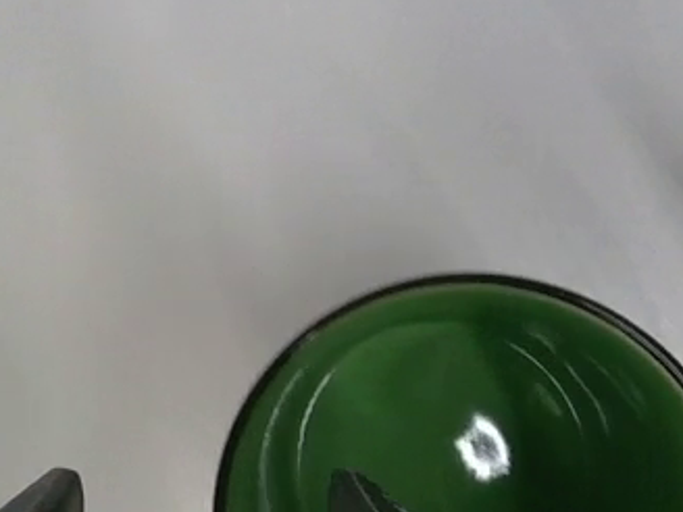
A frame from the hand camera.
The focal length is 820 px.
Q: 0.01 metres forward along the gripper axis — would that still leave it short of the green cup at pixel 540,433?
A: Yes
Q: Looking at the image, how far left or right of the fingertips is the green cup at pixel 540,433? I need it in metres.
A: 0.073 metres right
